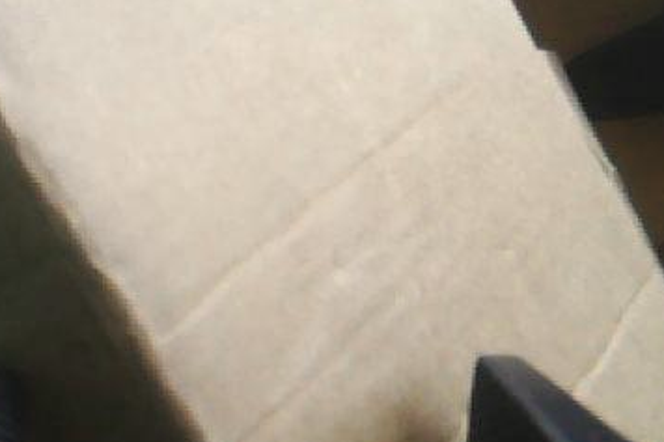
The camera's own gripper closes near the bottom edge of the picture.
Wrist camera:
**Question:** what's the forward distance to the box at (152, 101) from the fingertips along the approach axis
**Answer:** 1.1 cm from the fingertips.

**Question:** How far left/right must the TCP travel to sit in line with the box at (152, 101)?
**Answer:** That's 1.2 cm to the left.

